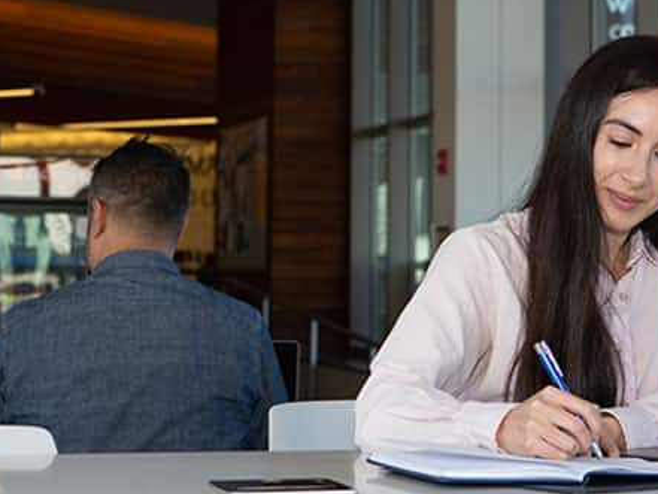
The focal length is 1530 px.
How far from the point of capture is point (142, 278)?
8.95ft

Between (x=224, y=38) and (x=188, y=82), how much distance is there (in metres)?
2.07

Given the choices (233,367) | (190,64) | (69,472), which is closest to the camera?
(69,472)

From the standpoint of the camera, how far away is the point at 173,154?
3.09 meters

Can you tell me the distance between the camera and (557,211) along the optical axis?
2216mm

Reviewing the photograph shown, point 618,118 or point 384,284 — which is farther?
point 384,284

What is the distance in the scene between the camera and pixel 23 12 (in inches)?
492

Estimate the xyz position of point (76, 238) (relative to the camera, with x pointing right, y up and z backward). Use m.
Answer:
(-1.26, 0.04, -7.69)

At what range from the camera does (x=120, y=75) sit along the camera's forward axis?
44.7ft

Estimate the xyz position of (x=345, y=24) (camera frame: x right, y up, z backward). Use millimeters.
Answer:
(121, 1633, -11250)

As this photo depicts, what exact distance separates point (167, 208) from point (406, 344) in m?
0.95

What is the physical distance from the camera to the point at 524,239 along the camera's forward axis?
227 cm

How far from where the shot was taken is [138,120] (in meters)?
17.0

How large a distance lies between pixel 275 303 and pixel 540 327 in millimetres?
8468

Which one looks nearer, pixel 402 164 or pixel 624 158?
pixel 624 158

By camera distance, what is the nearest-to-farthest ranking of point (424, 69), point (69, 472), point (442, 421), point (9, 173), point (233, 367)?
point (69, 472)
point (442, 421)
point (233, 367)
point (9, 173)
point (424, 69)

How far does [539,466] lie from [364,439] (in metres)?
0.48

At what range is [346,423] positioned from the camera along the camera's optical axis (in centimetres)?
246

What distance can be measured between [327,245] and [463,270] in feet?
29.8

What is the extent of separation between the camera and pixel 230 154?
479 inches

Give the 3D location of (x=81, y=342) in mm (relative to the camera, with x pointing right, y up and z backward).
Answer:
(-420, -162, -2601)

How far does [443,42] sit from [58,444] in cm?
512

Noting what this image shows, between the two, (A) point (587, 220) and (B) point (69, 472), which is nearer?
(B) point (69, 472)
